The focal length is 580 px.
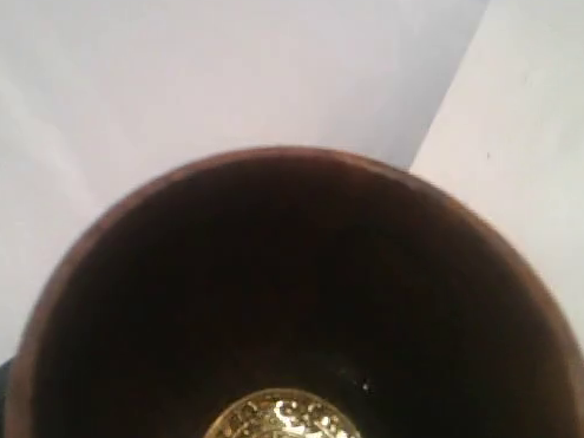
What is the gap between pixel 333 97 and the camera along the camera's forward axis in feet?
1.968

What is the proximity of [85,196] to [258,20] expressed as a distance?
0.798 feet

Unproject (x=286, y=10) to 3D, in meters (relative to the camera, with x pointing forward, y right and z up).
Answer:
(0.585, -0.006, 0.212)

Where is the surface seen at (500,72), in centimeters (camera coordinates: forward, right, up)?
(56.7, 19.9, 14.0)

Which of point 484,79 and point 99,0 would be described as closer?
point 99,0

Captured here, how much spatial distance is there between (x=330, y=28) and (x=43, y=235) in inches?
13.83

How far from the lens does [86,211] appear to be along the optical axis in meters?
0.487

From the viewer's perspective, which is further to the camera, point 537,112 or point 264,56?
point 264,56

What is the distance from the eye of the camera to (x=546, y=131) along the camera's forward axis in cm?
46.1

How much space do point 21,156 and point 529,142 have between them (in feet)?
1.341

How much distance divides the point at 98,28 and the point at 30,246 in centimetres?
19.9

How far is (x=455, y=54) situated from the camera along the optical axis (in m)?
0.670

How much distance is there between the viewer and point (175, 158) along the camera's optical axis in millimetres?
526

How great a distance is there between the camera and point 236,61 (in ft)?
1.827

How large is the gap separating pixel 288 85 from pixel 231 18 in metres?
0.085

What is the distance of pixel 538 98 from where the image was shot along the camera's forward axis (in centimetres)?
49.3

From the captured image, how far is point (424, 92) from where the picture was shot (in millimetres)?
648

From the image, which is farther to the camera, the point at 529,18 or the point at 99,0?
the point at 529,18

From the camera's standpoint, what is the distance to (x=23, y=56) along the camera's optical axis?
47.4 cm

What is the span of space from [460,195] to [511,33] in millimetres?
197

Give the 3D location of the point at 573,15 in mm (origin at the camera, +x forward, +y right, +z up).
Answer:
(516, 242, 175)
